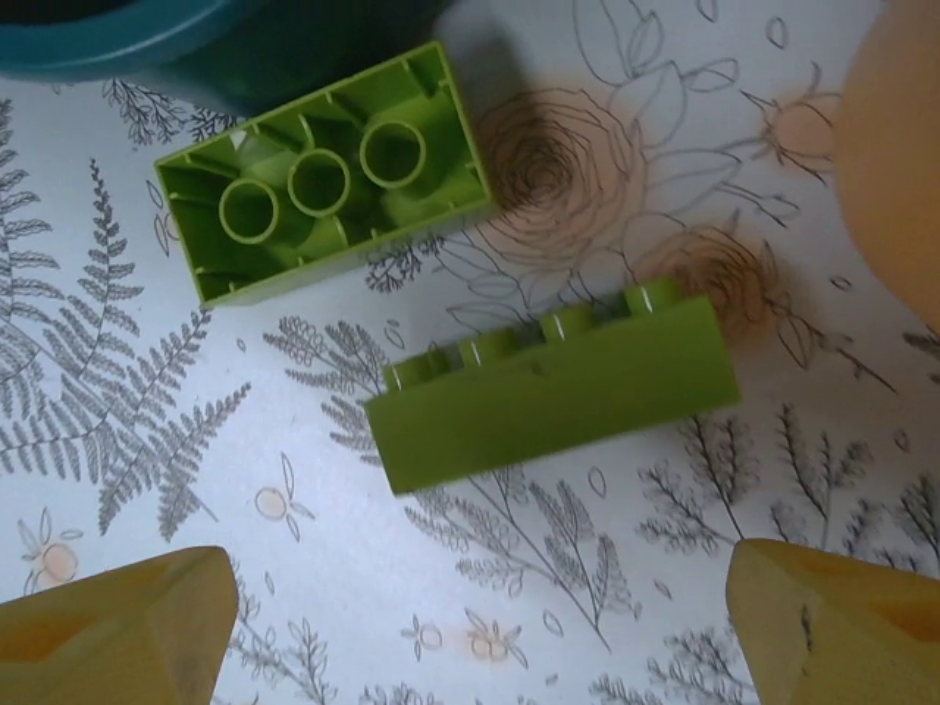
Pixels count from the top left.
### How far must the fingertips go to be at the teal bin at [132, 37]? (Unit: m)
0.088 m.

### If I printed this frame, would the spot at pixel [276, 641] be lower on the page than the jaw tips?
Yes.

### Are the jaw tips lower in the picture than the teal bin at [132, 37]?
Yes.

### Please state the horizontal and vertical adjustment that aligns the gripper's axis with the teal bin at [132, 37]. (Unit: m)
Left by 0.042 m, then up by 0.077 m.

